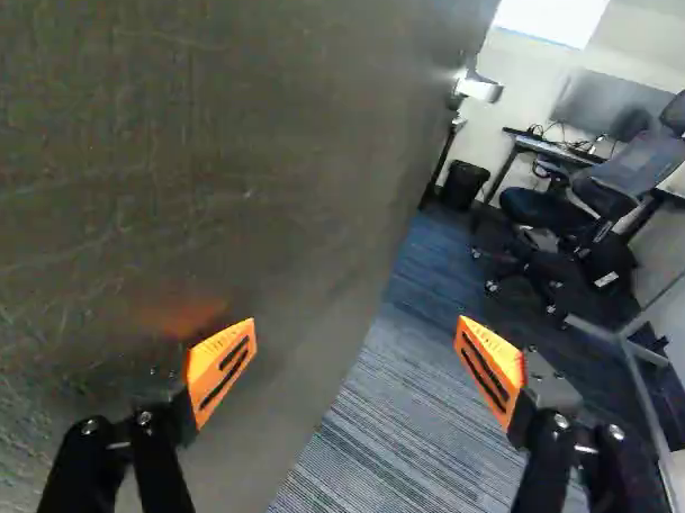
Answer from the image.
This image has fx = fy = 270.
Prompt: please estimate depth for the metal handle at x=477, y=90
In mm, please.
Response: 390 millimeters from the camera.

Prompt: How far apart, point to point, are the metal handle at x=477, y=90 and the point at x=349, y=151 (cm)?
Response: I get 29.9 centimeters.

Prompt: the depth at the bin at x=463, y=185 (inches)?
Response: About 98.2 inches from the camera.

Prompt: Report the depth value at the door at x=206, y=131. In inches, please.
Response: It's about 4.3 inches away.

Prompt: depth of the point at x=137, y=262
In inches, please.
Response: Approximately 4.2 inches.

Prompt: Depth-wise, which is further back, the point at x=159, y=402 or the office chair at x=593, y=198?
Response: The office chair at x=593, y=198, by depth.

